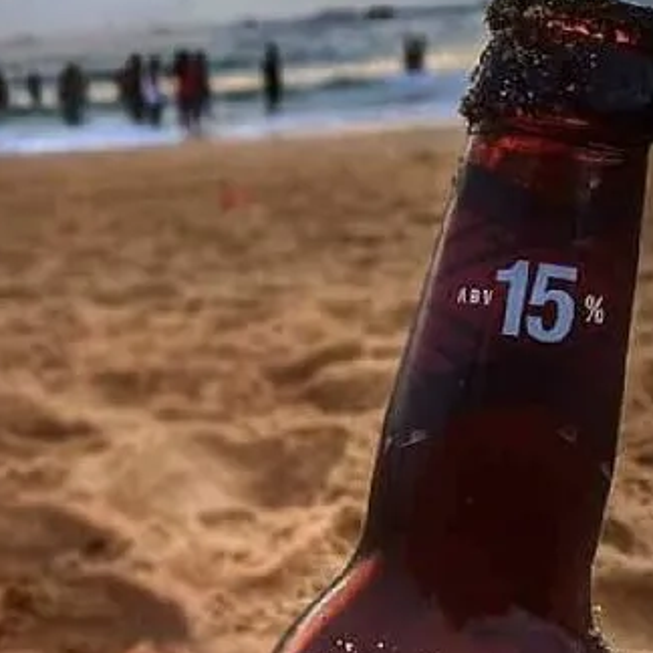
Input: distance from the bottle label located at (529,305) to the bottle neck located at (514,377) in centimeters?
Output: About 1.2 cm.
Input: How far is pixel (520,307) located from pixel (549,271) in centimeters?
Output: About 0.7 cm.
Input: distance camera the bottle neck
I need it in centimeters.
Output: About 40.8 cm.
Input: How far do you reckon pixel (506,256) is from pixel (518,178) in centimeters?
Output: About 1.2 cm.
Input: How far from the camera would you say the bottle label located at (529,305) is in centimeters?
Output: About 40.5 cm.
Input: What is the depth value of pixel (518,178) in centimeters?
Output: About 40.5 cm.
